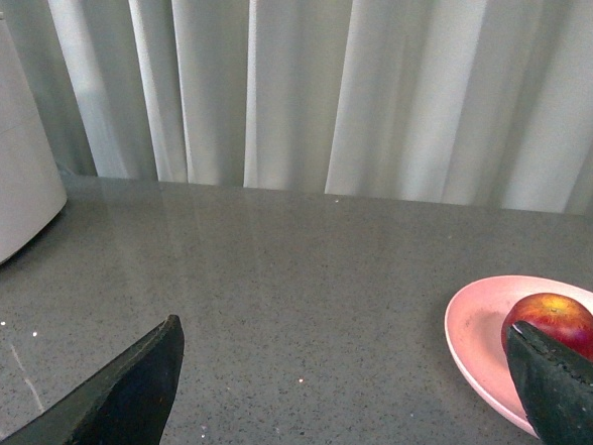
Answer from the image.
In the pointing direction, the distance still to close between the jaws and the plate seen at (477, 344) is 0.236 m.
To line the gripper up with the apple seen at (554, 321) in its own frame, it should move 0.214 m to the right and 0.165 m down.
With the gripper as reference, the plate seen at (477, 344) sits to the right.
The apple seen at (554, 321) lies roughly 0.335 m from the fingertips.
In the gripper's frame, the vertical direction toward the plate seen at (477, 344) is down.
